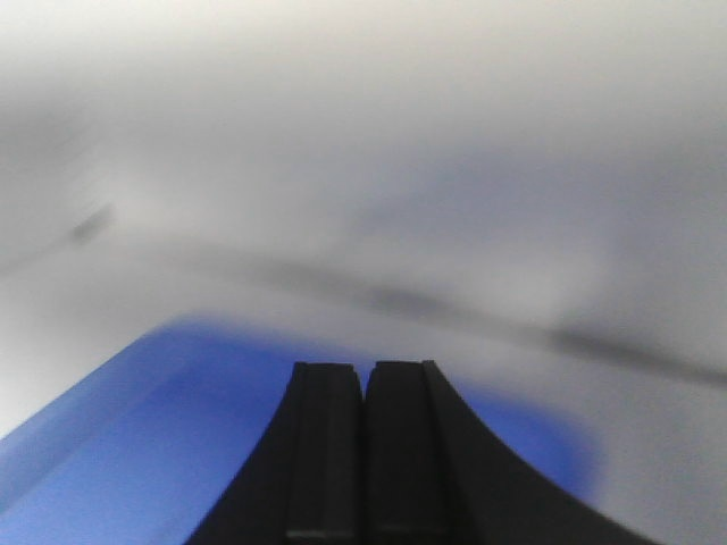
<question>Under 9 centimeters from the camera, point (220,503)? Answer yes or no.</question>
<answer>yes</answer>
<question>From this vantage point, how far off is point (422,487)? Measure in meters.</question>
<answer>roughly 0.080 meters</answer>
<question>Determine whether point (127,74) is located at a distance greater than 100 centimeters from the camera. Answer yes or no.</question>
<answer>no</answer>
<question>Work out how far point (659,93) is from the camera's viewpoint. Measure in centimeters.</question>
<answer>roughly 34.0 centimeters</answer>
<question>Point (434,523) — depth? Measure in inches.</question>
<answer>roughly 2.9 inches</answer>
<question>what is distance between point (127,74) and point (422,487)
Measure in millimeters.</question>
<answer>roughly 566 millimeters</answer>
